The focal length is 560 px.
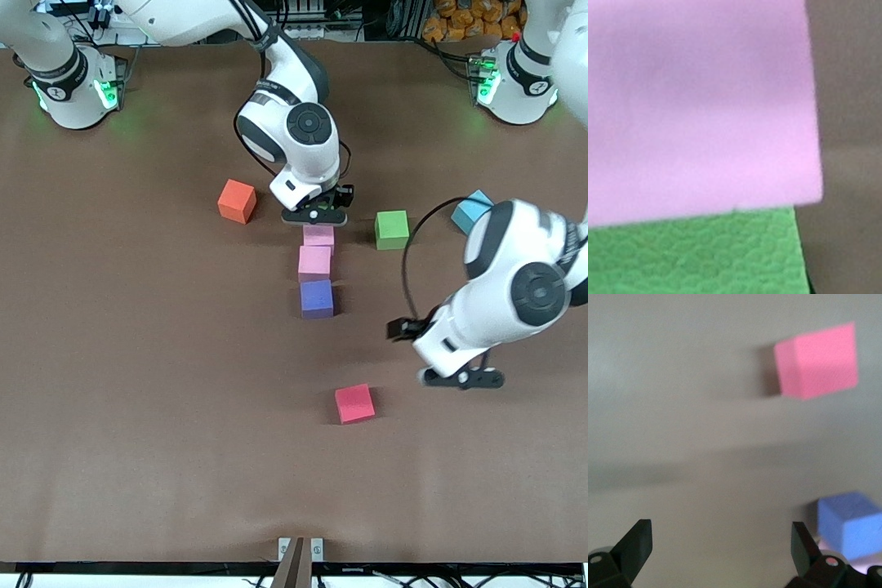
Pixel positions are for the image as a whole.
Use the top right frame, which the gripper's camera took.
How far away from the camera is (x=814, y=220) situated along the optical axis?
173 mm

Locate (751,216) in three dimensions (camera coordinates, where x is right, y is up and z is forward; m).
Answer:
(0.003, -0.015, 0.130)

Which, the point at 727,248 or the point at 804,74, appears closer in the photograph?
the point at 804,74

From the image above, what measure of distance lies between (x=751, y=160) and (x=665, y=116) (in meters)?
0.017

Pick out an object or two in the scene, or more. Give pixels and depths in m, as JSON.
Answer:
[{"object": "pebbly-textured green foam cube", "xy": [656, 293], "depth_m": 0.112}]

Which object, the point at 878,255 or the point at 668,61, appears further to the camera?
the point at 878,255

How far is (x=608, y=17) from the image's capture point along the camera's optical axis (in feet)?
0.296

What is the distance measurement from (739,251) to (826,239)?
0.060m

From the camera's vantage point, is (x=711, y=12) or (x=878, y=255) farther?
(x=878, y=255)

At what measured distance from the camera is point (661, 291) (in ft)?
0.368

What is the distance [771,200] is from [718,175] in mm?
11

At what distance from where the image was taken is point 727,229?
127 millimetres

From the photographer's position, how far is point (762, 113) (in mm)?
97

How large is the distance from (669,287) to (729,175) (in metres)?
0.028

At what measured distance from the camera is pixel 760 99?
96 mm

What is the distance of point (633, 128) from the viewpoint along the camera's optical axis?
3.85 inches

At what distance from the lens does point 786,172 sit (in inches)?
4.00

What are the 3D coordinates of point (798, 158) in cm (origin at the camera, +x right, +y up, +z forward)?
(1.1, -0.2, 10.0)
